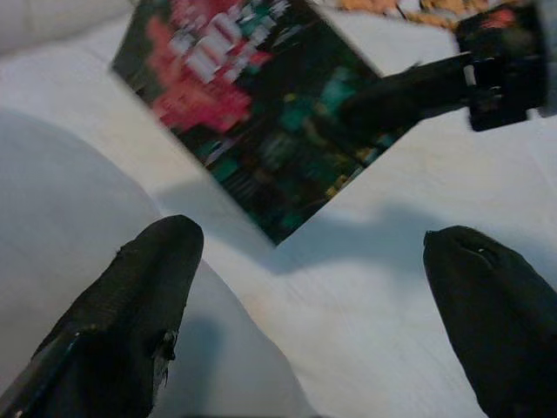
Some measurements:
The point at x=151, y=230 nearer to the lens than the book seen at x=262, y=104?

Yes

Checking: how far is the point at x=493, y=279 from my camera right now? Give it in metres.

It's 0.073 m away.

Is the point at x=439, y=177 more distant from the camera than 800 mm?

No

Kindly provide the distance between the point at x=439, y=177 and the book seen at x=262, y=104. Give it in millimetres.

It comes to 238 mm.

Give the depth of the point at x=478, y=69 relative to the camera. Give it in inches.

I'd estimate 6.9 in.

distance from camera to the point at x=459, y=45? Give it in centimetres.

Somewhere near 17.8 cm.

